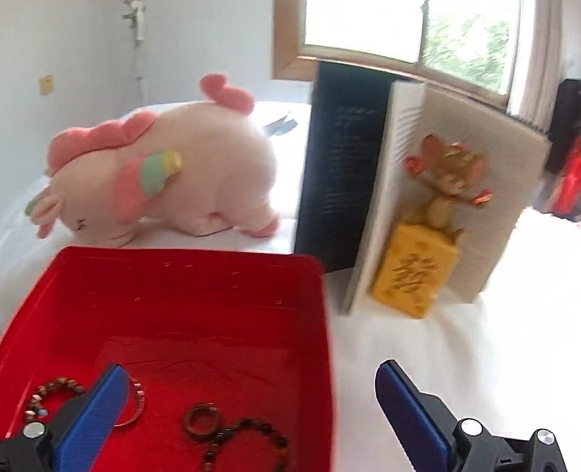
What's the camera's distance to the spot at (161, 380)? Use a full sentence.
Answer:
The range from the camera to the spot at (161, 380) is 0.214 m.
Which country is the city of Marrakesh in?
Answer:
Morocco
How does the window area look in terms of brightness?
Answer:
It is very bright and partly washed out by the daylight.
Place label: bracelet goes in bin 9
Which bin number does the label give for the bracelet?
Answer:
The label says the bracelet goes in bin 9.
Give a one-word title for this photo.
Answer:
Keepsakes
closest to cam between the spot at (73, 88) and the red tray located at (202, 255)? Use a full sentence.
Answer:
From the camera's viewpoint, the closer of the spot at (73, 88) and the red tray located at (202, 255) is the red tray located at (202, 255).
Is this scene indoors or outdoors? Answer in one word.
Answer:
Indoors
